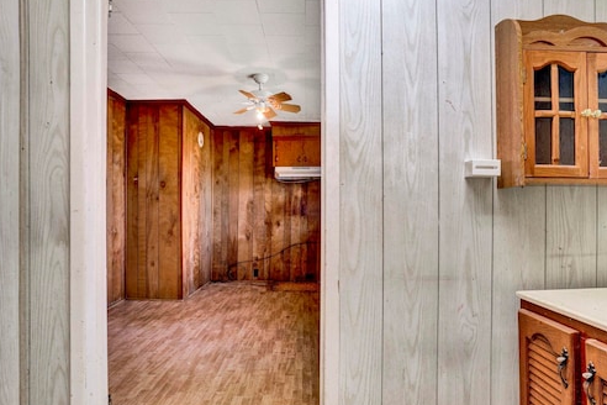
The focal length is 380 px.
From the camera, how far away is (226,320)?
4065 millimetres

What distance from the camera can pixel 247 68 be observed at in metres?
3.60

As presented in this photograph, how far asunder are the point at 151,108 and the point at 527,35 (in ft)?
15.0

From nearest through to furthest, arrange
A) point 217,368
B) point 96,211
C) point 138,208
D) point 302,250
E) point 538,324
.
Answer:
point 538,324
point 96,211
point 217,368
point 138,208
point 302,250

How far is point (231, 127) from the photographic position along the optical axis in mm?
6309

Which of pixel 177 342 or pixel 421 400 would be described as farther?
pixel 177 342

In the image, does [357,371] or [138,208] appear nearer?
[357,371]

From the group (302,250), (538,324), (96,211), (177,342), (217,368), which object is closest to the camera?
(538,324)

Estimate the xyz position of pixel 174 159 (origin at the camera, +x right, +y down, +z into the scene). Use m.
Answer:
(-1.63, -0.54, 4.97)

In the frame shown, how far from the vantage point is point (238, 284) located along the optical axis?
599 cm

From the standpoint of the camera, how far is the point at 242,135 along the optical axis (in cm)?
637

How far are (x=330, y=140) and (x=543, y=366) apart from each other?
1.09m

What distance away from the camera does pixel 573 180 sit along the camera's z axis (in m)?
1.28

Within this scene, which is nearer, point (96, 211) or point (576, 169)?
point (576, 169)

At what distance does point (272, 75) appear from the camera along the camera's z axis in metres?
3.79

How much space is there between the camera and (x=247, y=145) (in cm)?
636

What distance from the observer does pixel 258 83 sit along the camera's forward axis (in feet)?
12.9

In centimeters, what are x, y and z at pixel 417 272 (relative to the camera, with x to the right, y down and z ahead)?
(44, 27, 141)

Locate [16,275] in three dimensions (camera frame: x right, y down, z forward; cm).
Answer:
(-101, 26, 141)

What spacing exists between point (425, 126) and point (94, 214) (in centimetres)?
130

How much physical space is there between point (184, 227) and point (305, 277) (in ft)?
7.16

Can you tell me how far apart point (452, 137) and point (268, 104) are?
3016 millimetres

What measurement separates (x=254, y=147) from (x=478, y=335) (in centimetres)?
536
